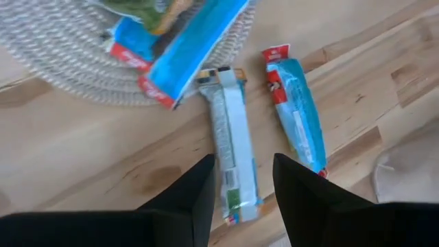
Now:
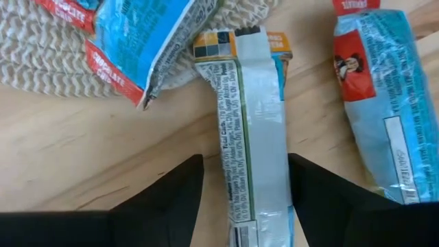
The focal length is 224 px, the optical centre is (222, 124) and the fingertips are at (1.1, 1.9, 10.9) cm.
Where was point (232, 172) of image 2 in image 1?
[222, 142]
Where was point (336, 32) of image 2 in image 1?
[267, 70]
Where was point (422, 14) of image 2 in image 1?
[310, 58]
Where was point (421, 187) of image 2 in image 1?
[310, 144]
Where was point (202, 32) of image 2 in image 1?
[201, 70]
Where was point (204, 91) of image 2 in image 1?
[200, 101]
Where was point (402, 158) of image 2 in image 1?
[301, 130]
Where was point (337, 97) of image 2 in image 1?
[271, 102]
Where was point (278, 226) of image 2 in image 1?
[247, 168]
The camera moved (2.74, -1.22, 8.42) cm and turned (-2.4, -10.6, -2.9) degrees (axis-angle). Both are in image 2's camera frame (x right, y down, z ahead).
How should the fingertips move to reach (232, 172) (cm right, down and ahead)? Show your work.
In image 1: (222, 142)
Lens distortion: small
Without the rotation = (222, 142) rotated by (2.4, 10.6, 2.9) degrees = (263, 134)
Parallax in y = 134 − 172 = -38 px
Pixels from centre = 134 − 124 = 10 px
Depth = (focal length × move down − pixels from centre × move ahead) / parallax = (224 × (-1.22) − 10 × 8.42) / (-38) = (-273.28 − 84.2) / (-38) = -357.48 / (-38) = 9.4 cm
Right of the camera = (x − centre x) × depth / focal length = (232 − 222) × 9.4 / 224 = 0.4 cm
Down from the camera = (y − centre y) × depth / focal length = (172 − 124) × 9.4 / 224 = 2.0 cm
From the fingertips = (right, down, depth) − fingertips = (0.4, 2.0, 9.4) − (1.1, 1.9, 10.9) = (-0.7, 0.1, -1.5) cm
Between the fingers? yes
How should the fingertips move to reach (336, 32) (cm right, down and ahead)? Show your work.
In image 1: (267, 70)
Lens distortion: small
Without the rotation = (267, 70) rotated by (2.4, 10.6, 2.9) degrees = (316, 60)
Parallax in y = 60 − 32 = 28 px
Pixels from centre = 60 − 124 = -64 px
Depth = (focal length × move down − pixels from centre × move ahead) / parallax = (224 × (-1.22) − (-64) × 8.42) / 28 = (-273.28 − (-538.88)) / 28 = 265.6 / 28 = 9.5 cm
Right of the camera = (x − centre x) × depth / focal length = (336 − 222) × 9.5 / 224 = 4.8 cm
Down from the camera = (y − centre y) × depth / focal length = (32 − 124) × 9.5 / 224 = -3.9 cm
From the fingertips = (right, down, depth) − fingertips = (4.8, -3.9, 9.5) − (1.1, 1.9, 10.9) = (3.7, -5.8, -1.4) cm
Between the fingers? no
